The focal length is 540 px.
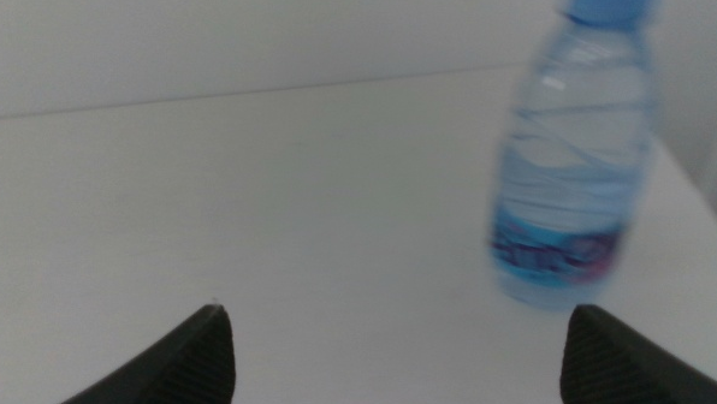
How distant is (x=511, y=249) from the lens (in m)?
0.277

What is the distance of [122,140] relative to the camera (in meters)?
0.472

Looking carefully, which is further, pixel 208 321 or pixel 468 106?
pixel 468 106

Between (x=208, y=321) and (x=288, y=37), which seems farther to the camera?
(x=288, y=37)

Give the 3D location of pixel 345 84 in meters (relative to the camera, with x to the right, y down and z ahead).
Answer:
(-0.012, -0.110, 0.511)

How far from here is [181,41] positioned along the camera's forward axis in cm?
48.2

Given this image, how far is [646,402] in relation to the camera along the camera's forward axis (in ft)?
0.283

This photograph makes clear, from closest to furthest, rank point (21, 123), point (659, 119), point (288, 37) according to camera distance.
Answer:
point (288, 37)
point (21, 123)
point (659, 119)

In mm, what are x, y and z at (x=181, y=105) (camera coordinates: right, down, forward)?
(-166, -91, 512)

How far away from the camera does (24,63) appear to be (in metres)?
0.489

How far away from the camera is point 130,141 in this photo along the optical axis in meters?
0.469

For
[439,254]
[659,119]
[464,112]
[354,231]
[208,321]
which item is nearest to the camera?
[208,321]

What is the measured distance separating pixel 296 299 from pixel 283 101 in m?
0.240

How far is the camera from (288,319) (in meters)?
0.301

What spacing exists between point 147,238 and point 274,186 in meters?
0.093

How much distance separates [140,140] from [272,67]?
133mm

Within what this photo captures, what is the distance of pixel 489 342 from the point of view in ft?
0.908

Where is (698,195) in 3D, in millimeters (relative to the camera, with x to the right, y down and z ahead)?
(218, -4, 348)

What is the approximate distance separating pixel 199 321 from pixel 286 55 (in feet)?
1.377

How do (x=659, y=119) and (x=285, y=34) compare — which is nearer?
(x=285, y=34)

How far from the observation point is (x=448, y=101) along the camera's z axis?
46.9 centimetres

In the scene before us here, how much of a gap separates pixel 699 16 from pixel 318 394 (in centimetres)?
47.1

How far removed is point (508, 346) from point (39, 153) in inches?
16.32
